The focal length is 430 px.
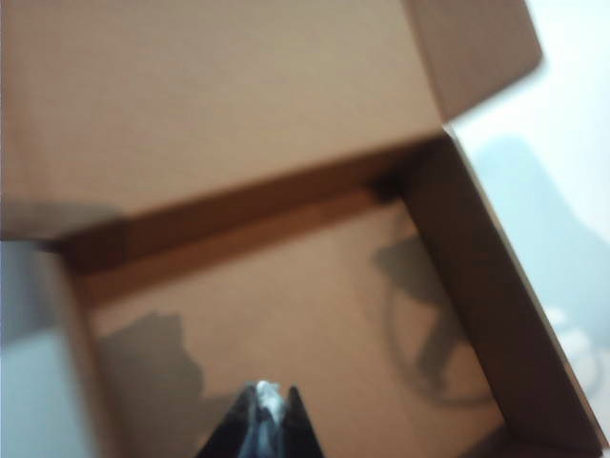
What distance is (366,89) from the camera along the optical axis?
221mm

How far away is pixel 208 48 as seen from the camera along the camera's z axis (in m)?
0.192

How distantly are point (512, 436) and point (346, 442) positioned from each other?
0.110 m

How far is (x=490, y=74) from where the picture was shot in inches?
9.31

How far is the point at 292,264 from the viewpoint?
0.250 metres

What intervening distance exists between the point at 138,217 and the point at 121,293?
6.4cm

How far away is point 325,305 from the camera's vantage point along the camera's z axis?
0.250m

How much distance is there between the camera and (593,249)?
0.339 meters

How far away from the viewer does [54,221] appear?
156mm

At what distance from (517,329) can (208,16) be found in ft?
0.738

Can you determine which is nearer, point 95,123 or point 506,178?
point 95,123

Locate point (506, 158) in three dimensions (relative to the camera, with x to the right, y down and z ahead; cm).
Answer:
(14.8, -5.5, 33.3)

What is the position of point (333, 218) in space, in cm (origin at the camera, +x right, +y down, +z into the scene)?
(1.2, -0.7, 26.6)

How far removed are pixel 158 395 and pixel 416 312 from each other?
15.3 cm

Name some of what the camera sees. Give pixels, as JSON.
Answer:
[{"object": "paper ball", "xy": [265, 399]}]

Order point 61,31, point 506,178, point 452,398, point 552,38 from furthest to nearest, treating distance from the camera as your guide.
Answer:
point 552,38
point 506,178
point 452,398
point 61,31

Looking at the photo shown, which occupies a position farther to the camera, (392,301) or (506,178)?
(506,178)

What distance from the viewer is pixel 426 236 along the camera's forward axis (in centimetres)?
28.5
